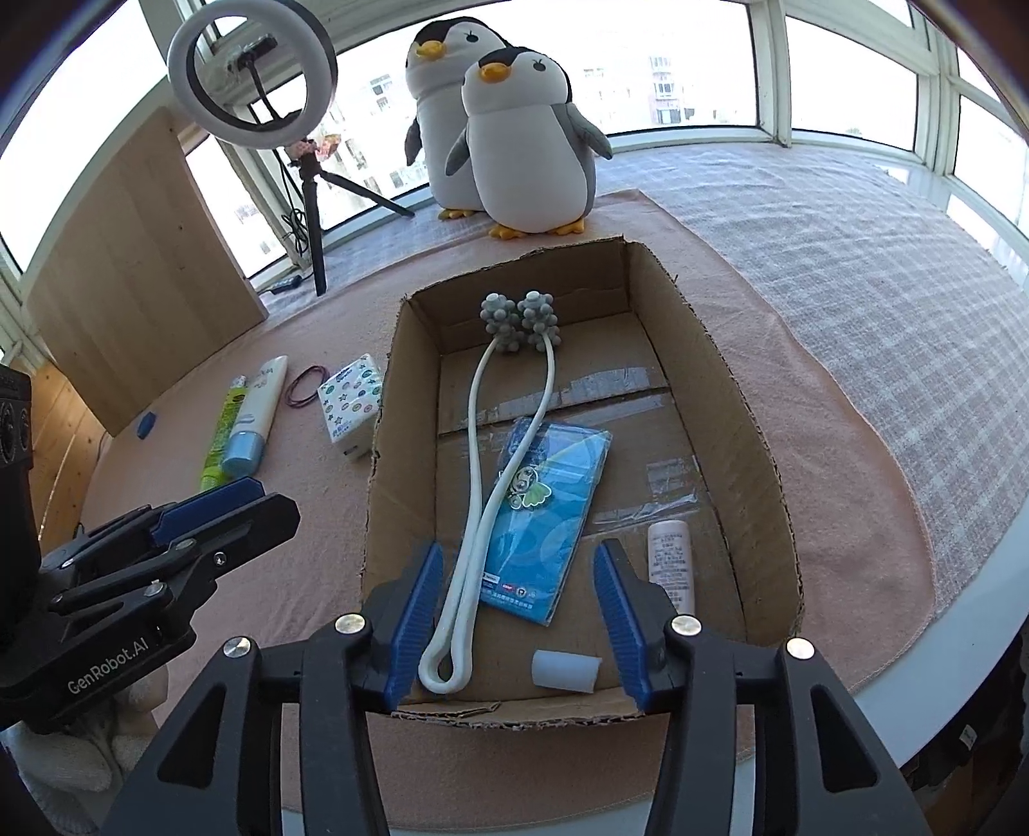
Operator: For a two-finger grasp, how wide is the blue packet in centimeters? A rough figure will do.
Robot: Roughly 4 centimeters.
Operator: What's the distance to the blue packet from the camera position in centimeters? A rough figure will do.
Robot: The depth is 20 centimeters.
Operator: Distance from the cardboard box @ <641, 370> to the blue packet @ <541, 517> in centimeters? A rough figure will do.
Robot: approx 12 centimeters
